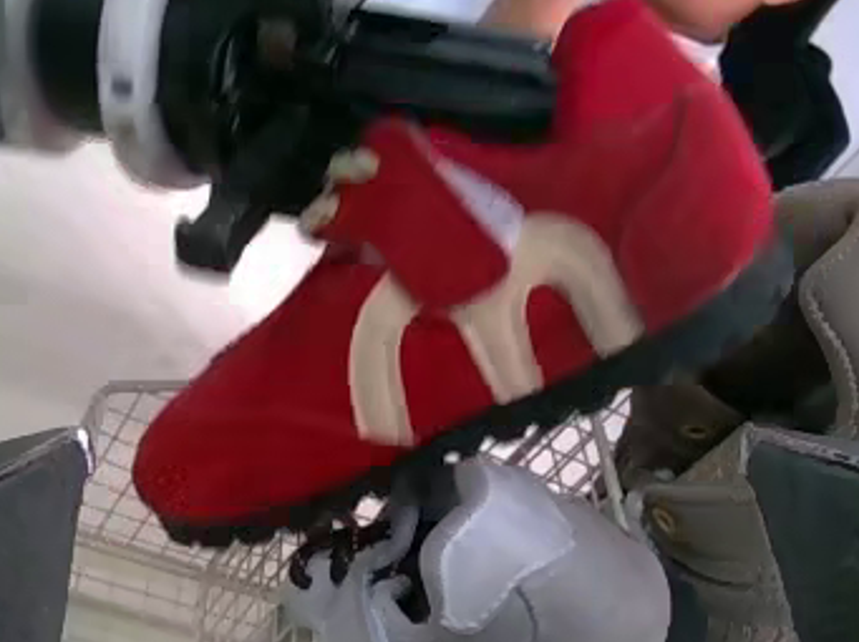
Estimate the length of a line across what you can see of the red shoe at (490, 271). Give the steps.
Actual size ≈ 14.5 cm
Edge pixels: (138, 462), (744, 134)
Size in the image = √((744 - 138)² + (462 - 134)²) = 689 px
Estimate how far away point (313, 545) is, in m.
0.24
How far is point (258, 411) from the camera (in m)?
0.21
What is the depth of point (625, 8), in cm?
17.5
